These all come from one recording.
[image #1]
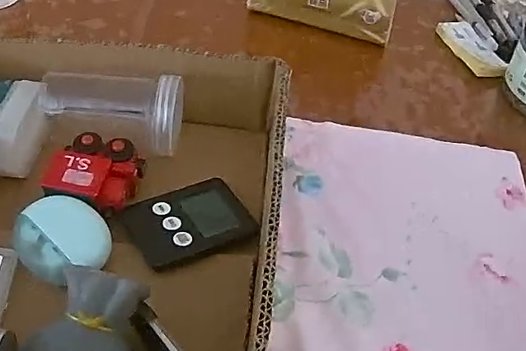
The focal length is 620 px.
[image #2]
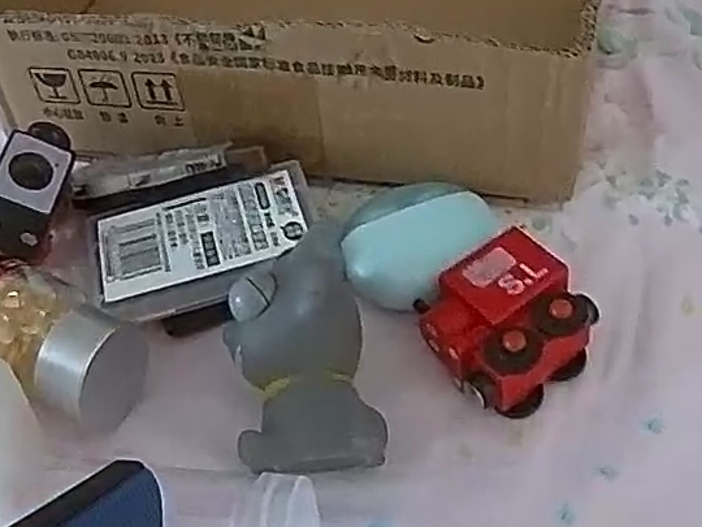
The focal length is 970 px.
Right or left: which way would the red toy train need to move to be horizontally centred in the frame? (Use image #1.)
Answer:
Right.
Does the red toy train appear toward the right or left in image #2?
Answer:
Right.
